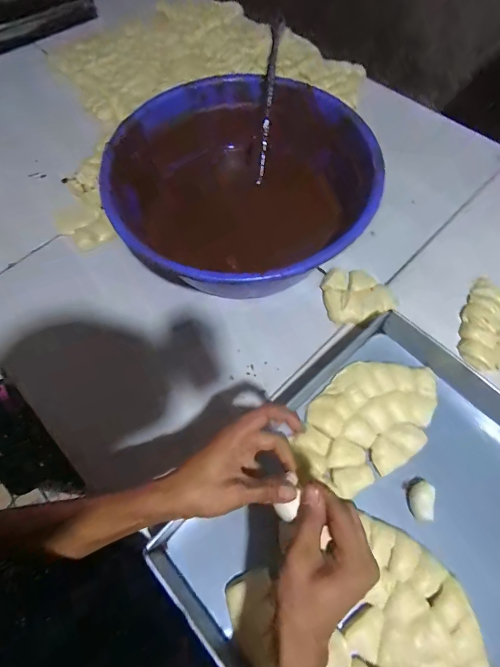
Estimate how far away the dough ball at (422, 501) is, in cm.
46.1
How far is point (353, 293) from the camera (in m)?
0.59
